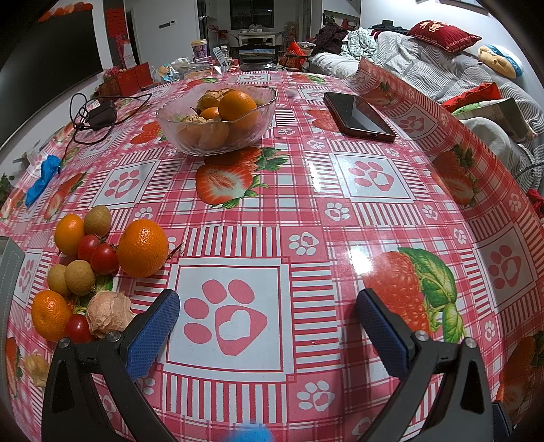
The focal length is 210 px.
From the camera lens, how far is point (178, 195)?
0.163 metres

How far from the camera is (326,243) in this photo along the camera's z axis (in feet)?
0.443

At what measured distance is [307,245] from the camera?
13.4 centimetres

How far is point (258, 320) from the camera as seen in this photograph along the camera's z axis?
10.6 cm

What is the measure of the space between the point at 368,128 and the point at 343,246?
0.598 ft

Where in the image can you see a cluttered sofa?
(424, 64)

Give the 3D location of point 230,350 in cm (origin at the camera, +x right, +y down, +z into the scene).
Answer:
(-1.9, 6.2, 9.6)

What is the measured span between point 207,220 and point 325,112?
0.800ft

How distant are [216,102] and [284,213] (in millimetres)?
150

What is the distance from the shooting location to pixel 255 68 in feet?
1.972

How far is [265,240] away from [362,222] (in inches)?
2.90

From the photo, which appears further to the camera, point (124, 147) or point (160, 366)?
point (124, 147)

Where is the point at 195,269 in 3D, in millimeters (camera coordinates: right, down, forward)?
(-44, 23, 124)

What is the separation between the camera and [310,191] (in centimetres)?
16.3

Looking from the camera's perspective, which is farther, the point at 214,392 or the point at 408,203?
the point at 408,203

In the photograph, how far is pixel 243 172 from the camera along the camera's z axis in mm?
177

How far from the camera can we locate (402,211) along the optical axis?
0.496 feet

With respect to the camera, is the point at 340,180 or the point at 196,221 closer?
the point at 196,221
